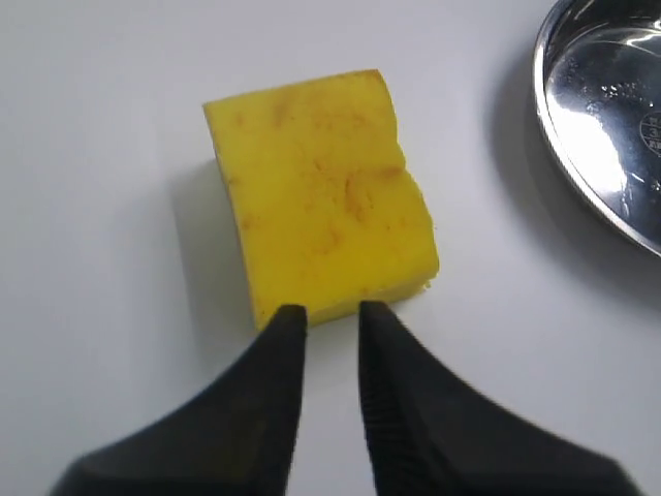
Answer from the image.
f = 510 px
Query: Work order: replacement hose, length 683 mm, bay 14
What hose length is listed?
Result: The listed hose length is 683 mm.
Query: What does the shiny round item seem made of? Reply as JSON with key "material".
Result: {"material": "metal"}
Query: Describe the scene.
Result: A yellow, sponge-like block with brownish marks sits on a plain pale surface. Part of a shiny, round metal bowl shows at the upper right. Two dark gripper fingers reach in from the bottom.
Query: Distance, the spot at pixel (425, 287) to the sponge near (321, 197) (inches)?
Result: 3.9
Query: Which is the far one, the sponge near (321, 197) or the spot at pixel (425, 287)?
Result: spot at pixel (425, 287)
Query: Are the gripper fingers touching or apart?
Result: Slightly apart
